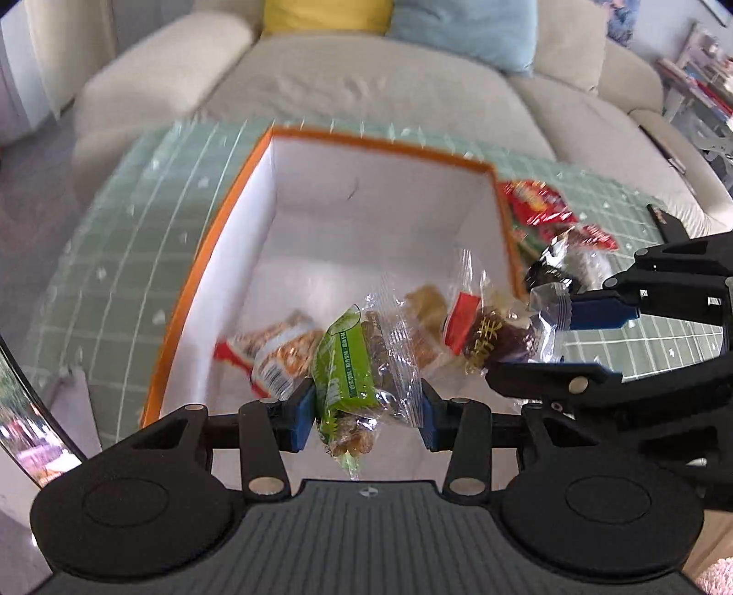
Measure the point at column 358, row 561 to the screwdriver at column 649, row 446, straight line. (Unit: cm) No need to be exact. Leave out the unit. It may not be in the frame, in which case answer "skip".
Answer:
skip
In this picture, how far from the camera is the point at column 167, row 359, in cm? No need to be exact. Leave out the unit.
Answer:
17
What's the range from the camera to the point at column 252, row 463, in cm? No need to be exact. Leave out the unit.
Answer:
7
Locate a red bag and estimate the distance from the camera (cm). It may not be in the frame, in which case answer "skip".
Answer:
column 536, row 202, 41cm
